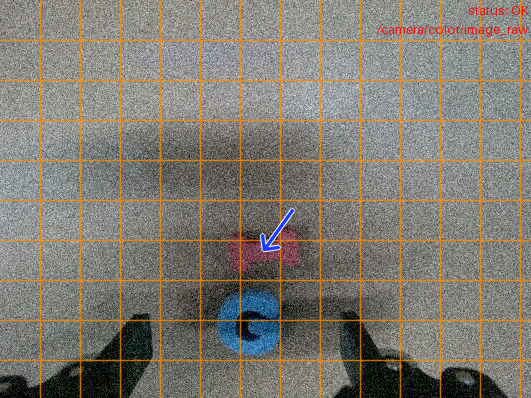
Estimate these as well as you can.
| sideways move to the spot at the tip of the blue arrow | Right 0.9 cm. |
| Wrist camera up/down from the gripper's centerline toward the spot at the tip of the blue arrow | Up. |
